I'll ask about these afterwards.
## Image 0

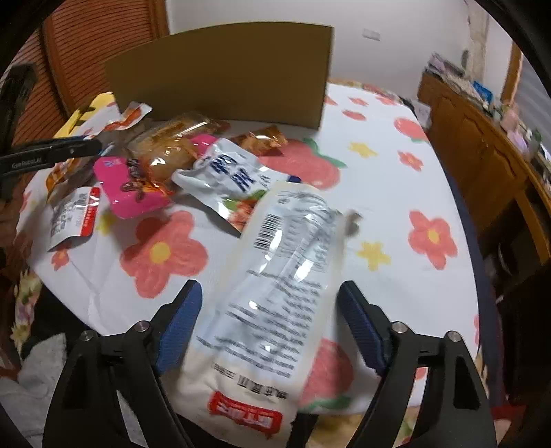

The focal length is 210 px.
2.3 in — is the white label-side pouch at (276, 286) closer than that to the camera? Nope.
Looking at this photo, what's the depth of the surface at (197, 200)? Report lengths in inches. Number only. 6.3
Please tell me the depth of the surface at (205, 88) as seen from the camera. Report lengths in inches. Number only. 7.8
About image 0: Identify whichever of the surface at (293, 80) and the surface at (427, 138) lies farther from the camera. surface at (427, 138)
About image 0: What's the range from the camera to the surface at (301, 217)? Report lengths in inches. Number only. 5.0
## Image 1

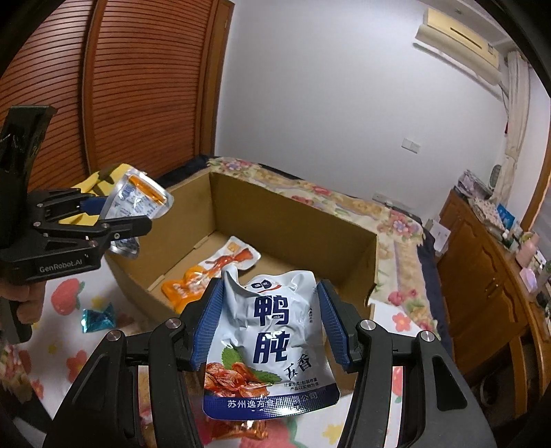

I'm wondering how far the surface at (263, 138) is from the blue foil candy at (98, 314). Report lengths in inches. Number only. 83.0
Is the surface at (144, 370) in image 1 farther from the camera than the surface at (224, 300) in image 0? Yep.
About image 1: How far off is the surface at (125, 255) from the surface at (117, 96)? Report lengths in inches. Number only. 32.1
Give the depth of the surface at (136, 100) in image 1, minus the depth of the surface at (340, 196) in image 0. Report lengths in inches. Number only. 19.3
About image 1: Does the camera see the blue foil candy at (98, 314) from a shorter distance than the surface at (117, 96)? Yep.
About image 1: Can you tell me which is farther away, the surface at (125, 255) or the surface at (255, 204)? surface at (255, 204)
